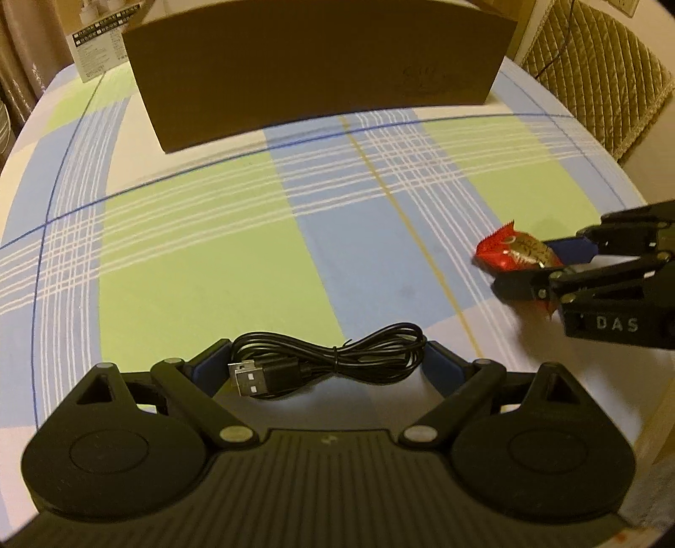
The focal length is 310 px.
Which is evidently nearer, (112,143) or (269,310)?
(269,310)

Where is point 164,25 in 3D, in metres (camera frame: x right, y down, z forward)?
(-0.107, -0.158, 0.136)

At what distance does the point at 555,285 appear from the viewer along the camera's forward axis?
130 millimetres

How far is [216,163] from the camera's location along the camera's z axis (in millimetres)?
231

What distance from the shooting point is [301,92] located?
9.07 inches

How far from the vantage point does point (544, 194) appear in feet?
0.786

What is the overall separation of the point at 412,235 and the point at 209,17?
0.205m

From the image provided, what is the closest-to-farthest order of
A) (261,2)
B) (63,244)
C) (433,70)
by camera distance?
(261,2) < (63,244) < (433,70)

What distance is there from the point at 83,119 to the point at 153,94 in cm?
20.0

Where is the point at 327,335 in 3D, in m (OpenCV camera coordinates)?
(-0.001, 0.037, 0.172)

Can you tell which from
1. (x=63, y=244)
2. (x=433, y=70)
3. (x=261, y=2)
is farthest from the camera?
(x=433, y=70)

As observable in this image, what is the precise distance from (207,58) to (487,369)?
242 millimetres

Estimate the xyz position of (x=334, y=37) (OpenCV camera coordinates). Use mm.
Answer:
(4, -174, 190)

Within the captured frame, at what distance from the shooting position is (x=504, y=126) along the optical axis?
284 millimetres

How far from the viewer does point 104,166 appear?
22.7cm

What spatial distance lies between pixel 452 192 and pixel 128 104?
35.7 centimetres

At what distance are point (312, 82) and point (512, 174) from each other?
0.645 ft

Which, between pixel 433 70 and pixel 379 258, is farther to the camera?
pixel 433 70

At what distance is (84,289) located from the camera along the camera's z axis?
0.570 feet

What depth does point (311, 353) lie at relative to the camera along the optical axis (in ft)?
0.450

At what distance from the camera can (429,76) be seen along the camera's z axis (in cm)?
24.7

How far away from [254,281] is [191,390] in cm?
11.1

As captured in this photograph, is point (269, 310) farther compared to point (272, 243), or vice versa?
point (272, 243)
